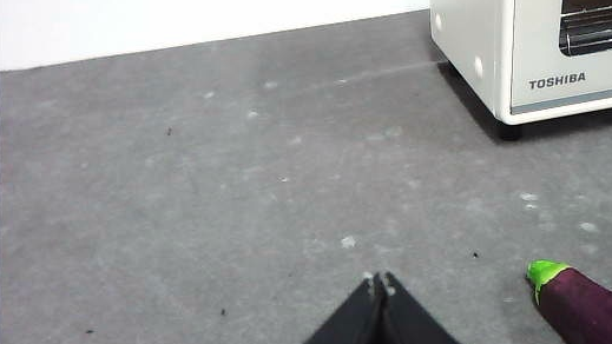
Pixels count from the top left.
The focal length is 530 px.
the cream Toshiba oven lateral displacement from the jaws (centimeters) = 12.6 right
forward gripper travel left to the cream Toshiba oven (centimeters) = 26.6
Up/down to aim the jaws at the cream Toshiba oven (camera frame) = up
